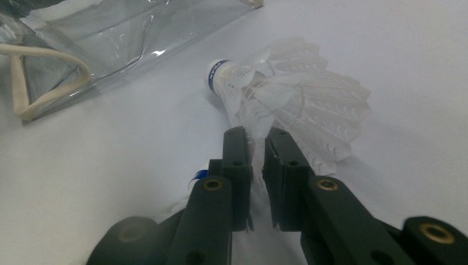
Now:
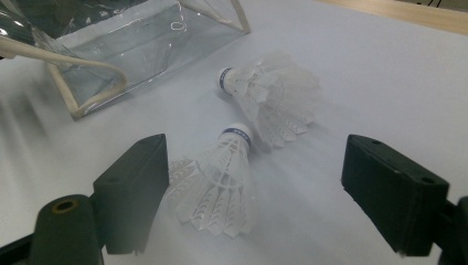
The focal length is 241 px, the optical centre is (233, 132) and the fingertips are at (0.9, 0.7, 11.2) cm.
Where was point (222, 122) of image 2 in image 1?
[209, 141]
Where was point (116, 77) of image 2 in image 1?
[78, 67]
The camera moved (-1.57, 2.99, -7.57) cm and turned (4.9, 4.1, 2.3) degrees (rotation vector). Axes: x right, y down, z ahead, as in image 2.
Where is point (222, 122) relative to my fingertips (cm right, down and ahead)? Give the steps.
In image 1: (209, 141)
Lens distortion: small
Without the rotation = (209, 141) rotated by (-4.9, -4.1, -2.3) degrees = (192, 163)
Parallax in y = 163 - 122 = 41 px
Pixels from centre = 163 - 132 = 31 px
Depth = (focal length × move down - pixels from centre × move ahead) / parallax = (241 × 2.99 - 31 × (-7.57)) / 41 = (720.59 - (-234.67)) / 41 = 955.26 / 41 = 23.3 cm
Right of the camera = (x - centre x) × depth / focal length = (222 - 233) × 23.3 / 241 = -1.1 cm
Down from the camera = (y - centre y) × depth / focal length = (122 - 132) × 23.3 / 241 = -1.0 cm
From the fingertips = (right, down, depth) - fingertips = (-1.1, -1.0, 23.3) - (0.9, 0.7, 11.2) = (-2.0, -1.7, 12.1) cm
Between the fingers? no
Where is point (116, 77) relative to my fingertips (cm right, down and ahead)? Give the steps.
In image 1: (78, 67)
Lens distortion: small
Without the rotation = (78, 67) rotated by (-4.9, -4.1, -2.3) degrees = (53, 93)
Parallax in x = 53 - 116 = -63 px
Pixels from centre = 53 - 233 = -180 px
Depth = (focal length × move right - pixels from centre × move ahead) / parallax = (241 × (-1.57) - (-180) × (-7.57)) / (-63) = (-378.37 - 1362.6) / (-63) = -1740.97 / (-63) = 27.6 cm
Right of the camera = (x - centre x) × depth / focal length = (116 - 233) × 27.6 / 241 = -13.4 cm
Down from the camera = (y - centre y) × depth / focal length = (77 - 132) × 27.6 / 241 = -6.3 cm
From the fingertips = (right, down, depth) - fingertips = (-13.4, -6.3, 27.6) - (0.9, 0.7, 11.2) = (-14.3, -7.0, 16.4) cm
Between the fingers? no
